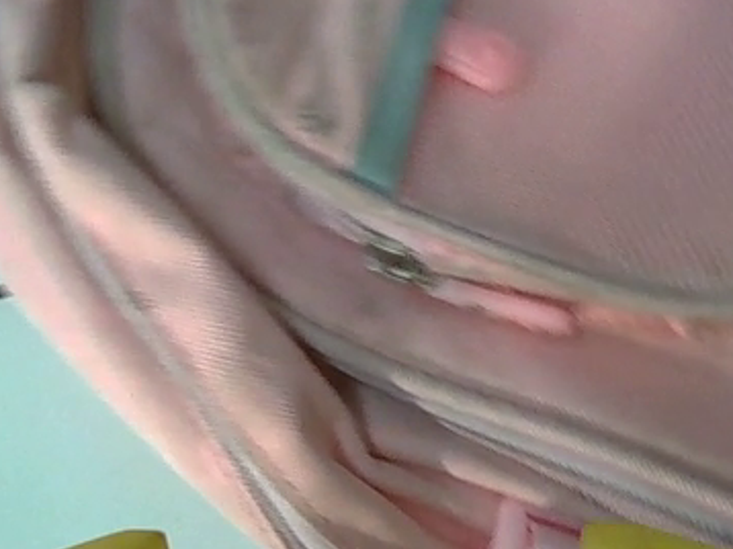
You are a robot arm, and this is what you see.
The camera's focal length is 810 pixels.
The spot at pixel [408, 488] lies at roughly 15.6 centimeters from the camera.
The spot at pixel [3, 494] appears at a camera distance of 18.7 centimeters.
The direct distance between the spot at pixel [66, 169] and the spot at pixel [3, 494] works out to 8.5 centimeters.
